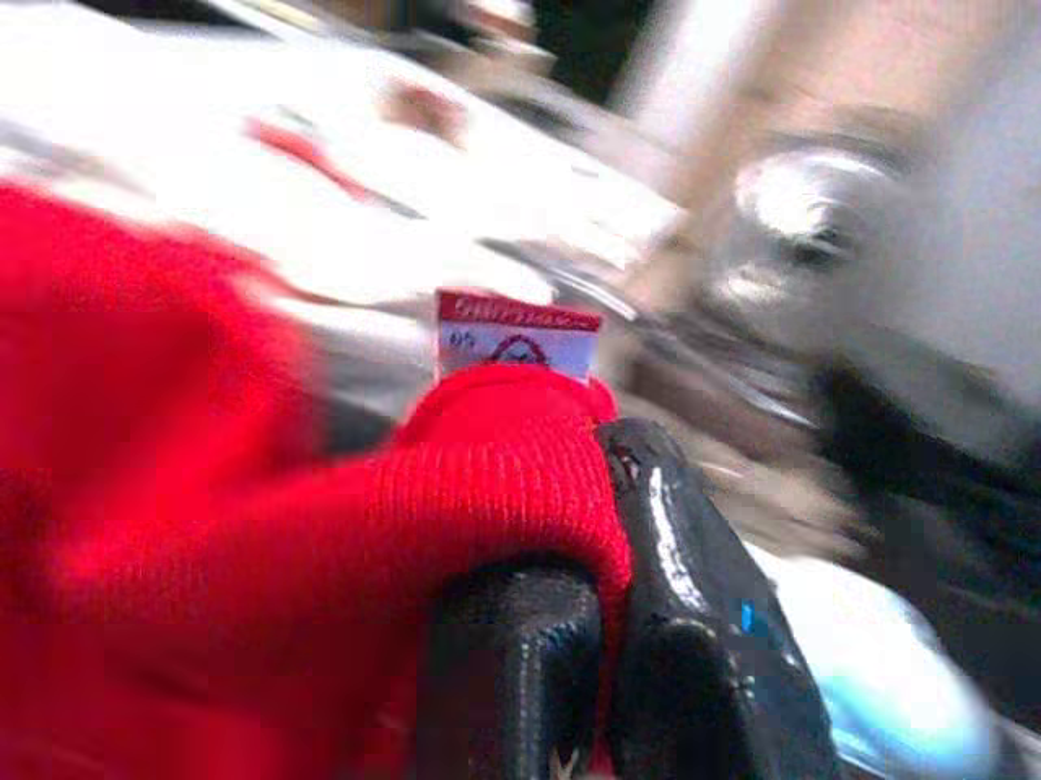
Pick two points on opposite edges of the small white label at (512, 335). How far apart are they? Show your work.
Physical size ≈ 2.6 cm
Endpoints: (440, 333), (597, 338)
Size in the image = √((597 − 440)² + (338 − 333)²) = 157 px
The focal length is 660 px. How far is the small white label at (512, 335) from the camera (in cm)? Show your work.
Depth = focal length × physical size / size in the image = 660 × 2.6 / 157 = 10.9 cm
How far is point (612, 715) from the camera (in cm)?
6.1
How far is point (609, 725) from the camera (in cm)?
6.2
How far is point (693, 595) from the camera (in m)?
0.06
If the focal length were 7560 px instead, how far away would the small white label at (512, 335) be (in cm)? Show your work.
Depth = focal length × physical size / size in the image = 7560 × 2.6 / 157 = 125.2 cm
